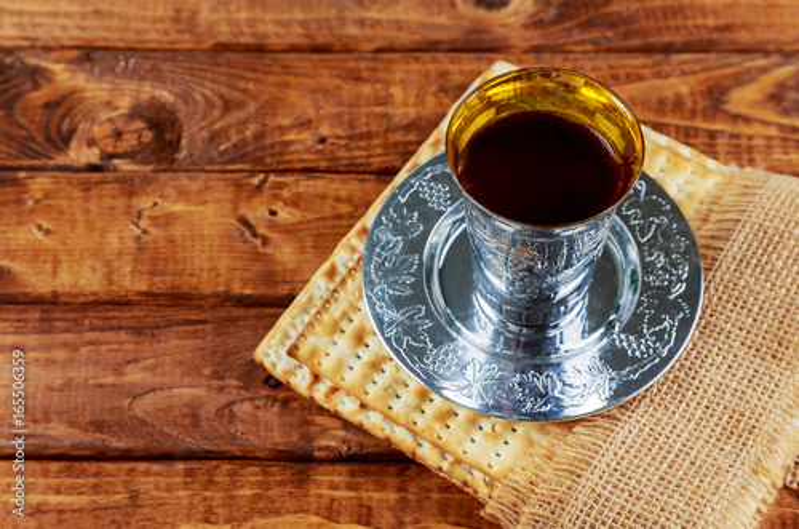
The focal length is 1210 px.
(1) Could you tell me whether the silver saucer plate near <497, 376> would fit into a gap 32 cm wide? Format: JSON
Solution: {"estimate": true}
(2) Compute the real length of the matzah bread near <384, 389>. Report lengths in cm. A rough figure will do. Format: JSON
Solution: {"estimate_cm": 18}
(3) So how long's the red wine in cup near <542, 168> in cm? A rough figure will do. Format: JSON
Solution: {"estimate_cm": 6}
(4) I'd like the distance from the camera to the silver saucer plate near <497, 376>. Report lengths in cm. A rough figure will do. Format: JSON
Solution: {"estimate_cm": 46}
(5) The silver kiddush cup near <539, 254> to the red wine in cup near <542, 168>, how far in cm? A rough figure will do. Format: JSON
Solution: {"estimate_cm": 3}
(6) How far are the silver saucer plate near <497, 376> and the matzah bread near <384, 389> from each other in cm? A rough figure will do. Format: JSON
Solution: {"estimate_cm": 4}
